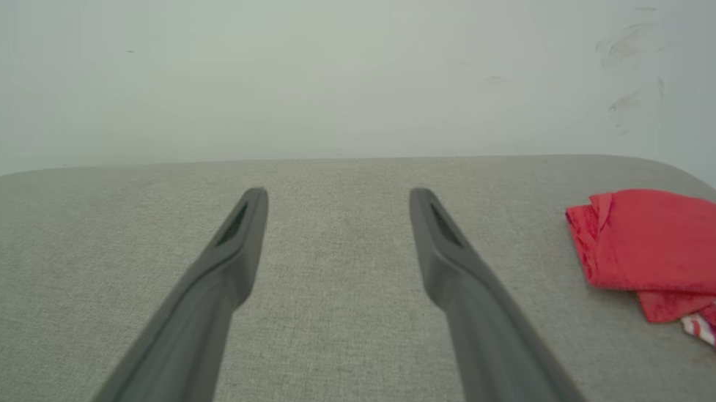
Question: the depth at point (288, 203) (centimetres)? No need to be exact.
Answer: Approx. 39 cm.

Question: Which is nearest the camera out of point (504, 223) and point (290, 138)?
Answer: Point (504, 223).

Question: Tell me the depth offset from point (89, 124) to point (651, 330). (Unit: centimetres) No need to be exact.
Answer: Approx. -47 cm.

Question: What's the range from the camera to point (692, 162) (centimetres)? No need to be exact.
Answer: Approx. 62 cm.

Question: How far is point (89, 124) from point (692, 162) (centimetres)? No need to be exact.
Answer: Approx. 114 cm.

